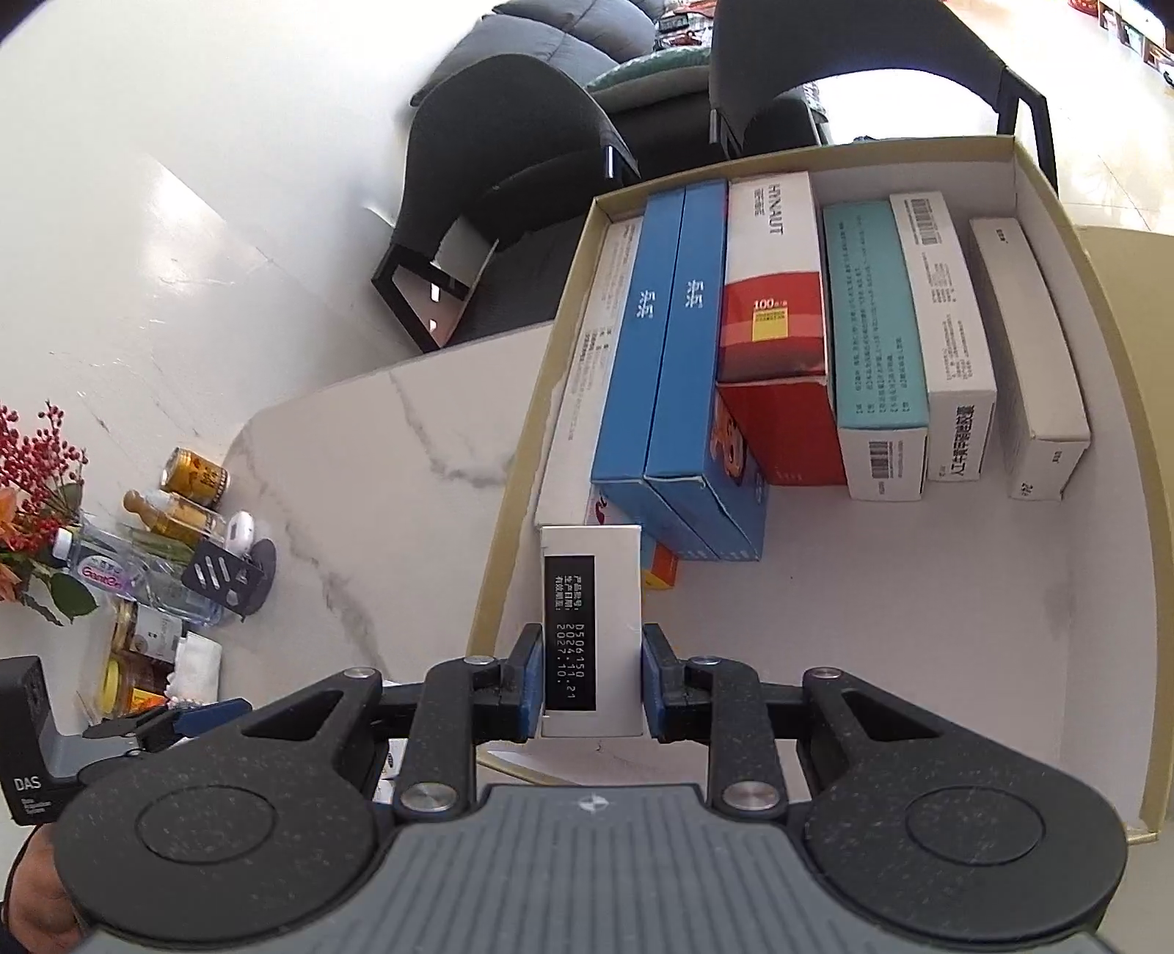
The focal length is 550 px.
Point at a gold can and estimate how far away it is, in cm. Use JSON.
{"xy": [189, 475], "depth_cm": 60.6}
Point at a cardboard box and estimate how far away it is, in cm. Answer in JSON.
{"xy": [960, 376], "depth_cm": 18.0}
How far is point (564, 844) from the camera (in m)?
0.050
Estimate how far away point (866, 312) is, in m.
0.216
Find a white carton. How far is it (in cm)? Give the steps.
Position in the image: (593, 607)
Opposite edges: (592, 525), (592, 737)
Size in the image = 737 - 525 = 212 px
Real size ≈ 5.3 cm
Distance from the camera = focal length * real size / size in the image = 550 * 5.3 / 212 = 13.8 cm
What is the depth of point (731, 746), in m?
0.069
